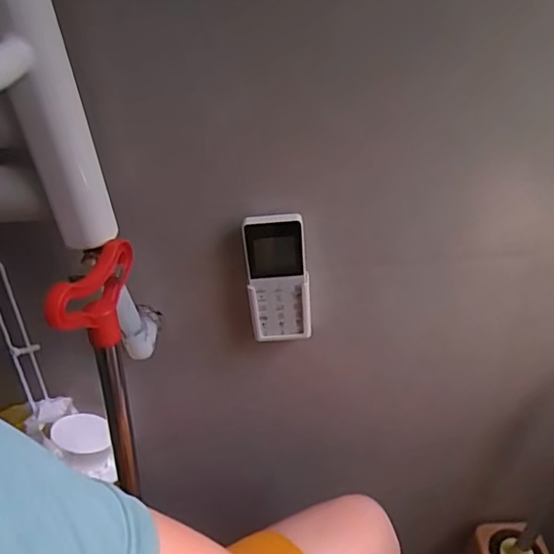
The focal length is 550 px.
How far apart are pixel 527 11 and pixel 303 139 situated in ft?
0.66

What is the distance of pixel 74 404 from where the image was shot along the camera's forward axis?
0.62 metres

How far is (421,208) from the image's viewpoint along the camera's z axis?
0.51 metres

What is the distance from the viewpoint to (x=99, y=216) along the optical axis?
0.47 metres

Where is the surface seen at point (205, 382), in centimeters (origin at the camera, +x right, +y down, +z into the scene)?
(-8.3, 12.3, 63.7)

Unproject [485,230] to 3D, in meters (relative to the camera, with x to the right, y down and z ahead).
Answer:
(0.201, -0.045, 0.529)

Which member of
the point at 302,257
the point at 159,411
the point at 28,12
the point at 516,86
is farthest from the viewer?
the point at 159,411

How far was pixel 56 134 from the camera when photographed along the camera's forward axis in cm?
39.9

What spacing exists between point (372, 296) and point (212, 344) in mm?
181

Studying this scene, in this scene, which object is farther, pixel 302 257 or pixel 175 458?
pixel 175 458

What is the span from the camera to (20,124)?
1.259 feet

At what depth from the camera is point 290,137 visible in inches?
19.23

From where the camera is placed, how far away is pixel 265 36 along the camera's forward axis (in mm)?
295

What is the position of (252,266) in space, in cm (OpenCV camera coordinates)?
(-2.3, -1.0, 51.1)

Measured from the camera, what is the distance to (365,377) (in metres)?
0.65

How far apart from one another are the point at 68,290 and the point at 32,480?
0.17 m

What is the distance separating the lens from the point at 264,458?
69.9cm

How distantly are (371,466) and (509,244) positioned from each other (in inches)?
13.66

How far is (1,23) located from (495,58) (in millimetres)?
336

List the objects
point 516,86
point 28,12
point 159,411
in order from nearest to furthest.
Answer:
1. point 28,12
2. point 516,86
3. point 159,411

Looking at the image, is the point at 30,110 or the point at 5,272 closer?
the point at 30,110

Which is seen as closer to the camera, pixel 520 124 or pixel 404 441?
pixel 520 124

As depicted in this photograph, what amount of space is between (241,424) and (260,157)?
13.14 inches
